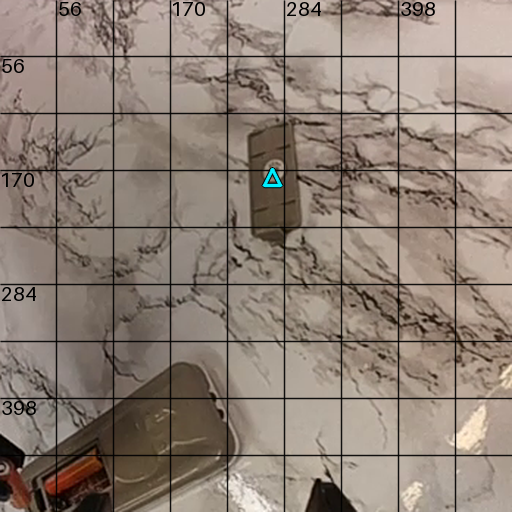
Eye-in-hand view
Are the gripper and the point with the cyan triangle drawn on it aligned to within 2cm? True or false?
false
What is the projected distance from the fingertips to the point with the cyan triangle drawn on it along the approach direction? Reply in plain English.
In the gripper's forward direction, the gap from the tips to the point with the cyan triangle drawn on it measures 16.1cm.
